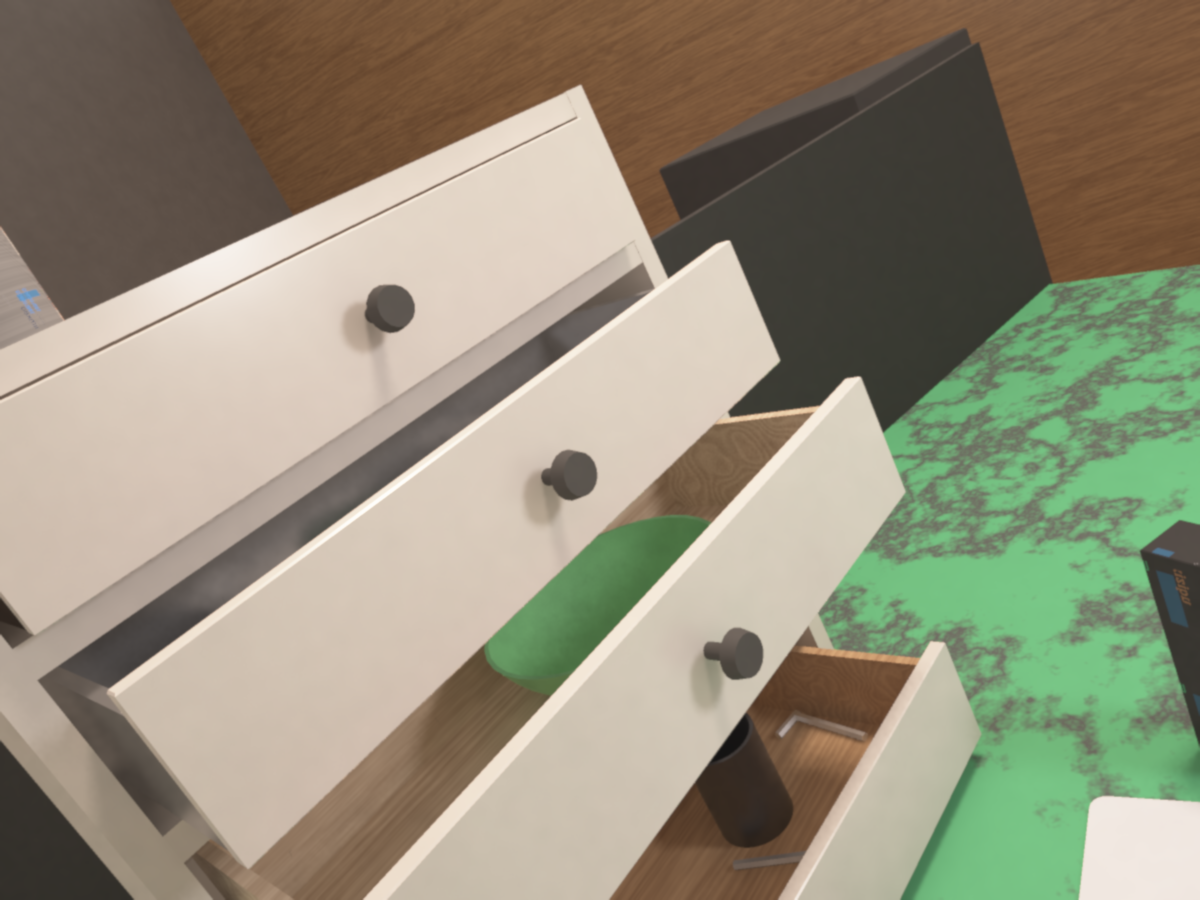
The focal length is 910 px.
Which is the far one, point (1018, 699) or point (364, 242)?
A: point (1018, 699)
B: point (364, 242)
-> A
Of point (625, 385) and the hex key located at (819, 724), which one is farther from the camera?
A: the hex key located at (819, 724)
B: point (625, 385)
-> A
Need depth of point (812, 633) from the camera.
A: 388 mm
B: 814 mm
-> B
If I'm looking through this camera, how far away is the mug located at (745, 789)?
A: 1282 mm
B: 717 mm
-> B
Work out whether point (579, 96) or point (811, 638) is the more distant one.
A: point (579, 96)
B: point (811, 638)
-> B
